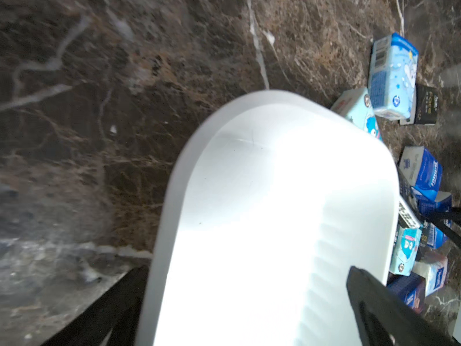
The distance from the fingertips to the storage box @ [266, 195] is 2.5in.
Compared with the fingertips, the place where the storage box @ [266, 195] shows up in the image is higher.
